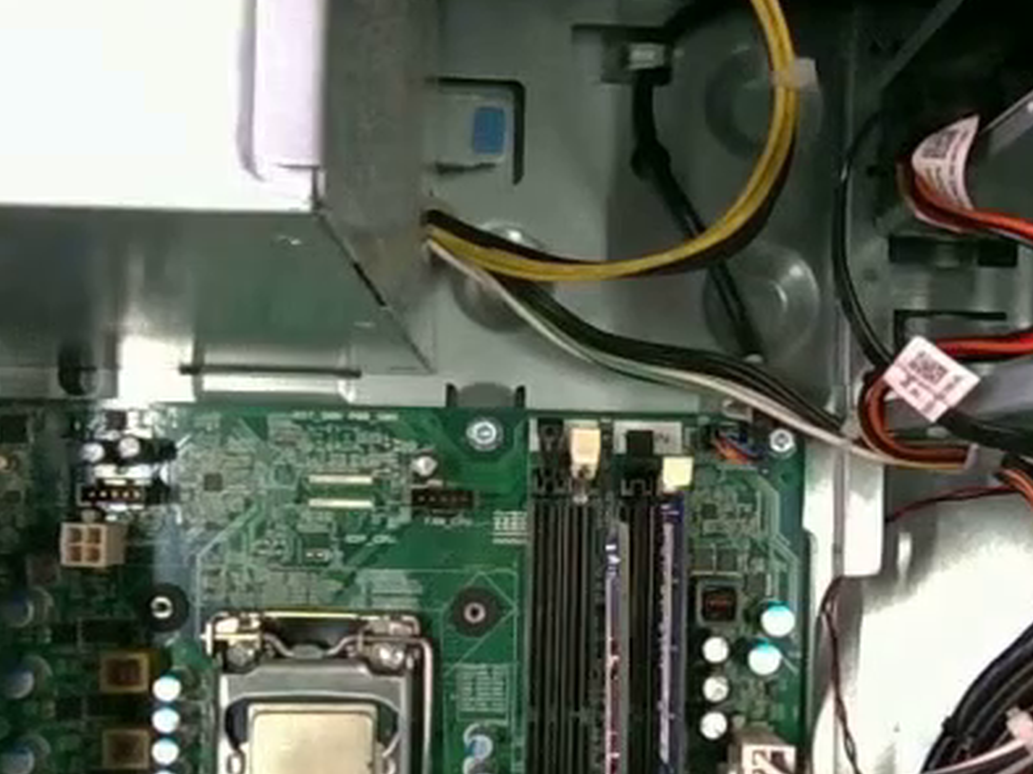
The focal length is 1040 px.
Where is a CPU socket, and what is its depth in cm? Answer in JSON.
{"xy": [321, 693], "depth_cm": 24.7}
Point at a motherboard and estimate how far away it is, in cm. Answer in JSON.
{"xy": [245, 714], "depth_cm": 24.7}
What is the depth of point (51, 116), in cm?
10.9
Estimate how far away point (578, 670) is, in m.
0.25
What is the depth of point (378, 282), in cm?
15.9
